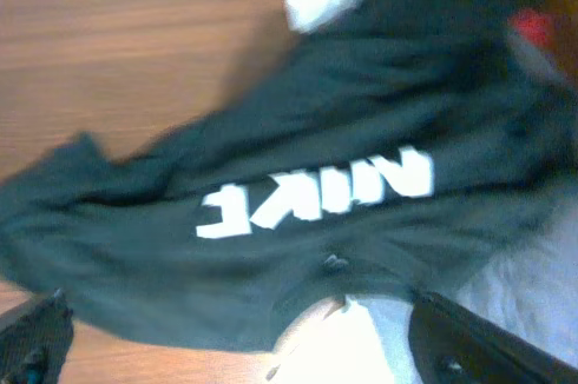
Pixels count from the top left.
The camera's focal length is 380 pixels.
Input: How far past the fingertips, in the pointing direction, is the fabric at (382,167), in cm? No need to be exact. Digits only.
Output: 31
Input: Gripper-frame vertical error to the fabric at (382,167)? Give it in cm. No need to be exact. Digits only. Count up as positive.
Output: -10
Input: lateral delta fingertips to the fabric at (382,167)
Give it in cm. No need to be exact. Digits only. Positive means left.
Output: -15
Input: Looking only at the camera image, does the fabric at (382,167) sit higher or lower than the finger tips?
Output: higher
